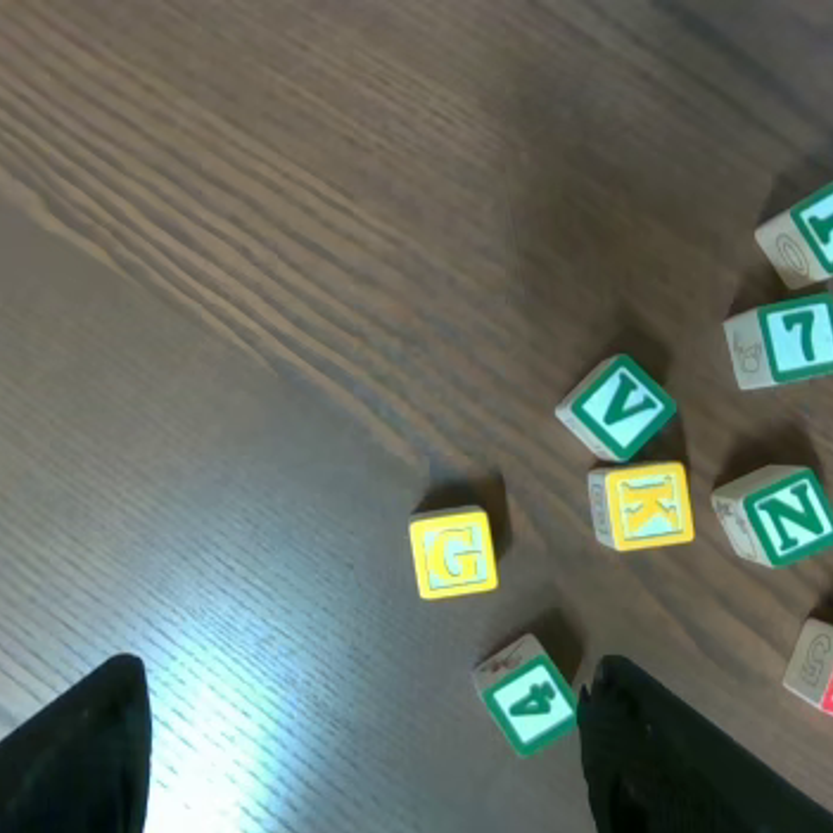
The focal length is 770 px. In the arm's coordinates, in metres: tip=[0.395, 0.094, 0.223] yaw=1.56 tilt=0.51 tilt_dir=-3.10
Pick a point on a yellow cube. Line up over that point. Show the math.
Yellow cube: at (452, 532)
Where the gripper would land: (372, 535)
Offset right in the image ≈ 0.031 m
Offset up in the image ≈ 0.004 m
Image right, in the arm's axes = (cos(yaw), sin(yaw)) = (cos(1.56), sin(1.56)) = (0.011, 1.000)
Image up, in the arm's axes = (-sin(yaw), cos(yaw)) = (-1.000, 0.011)
Move = offset right × image right + offset up × image up = 0.031 × (0.011, 1.000) + 0.004 × (-1.000, 0.011) = (-0.004, 0.031) m
Goal = tip + move = (0.395, 0.094) + (-0.004, 0.031) = (0.391, 0.125) m
Length of the move = √((-0.004)² + 0.031²) = 0.031 m
Lined up before moving (within 0.02 m)? 0.031 ≥ 0.02, so no
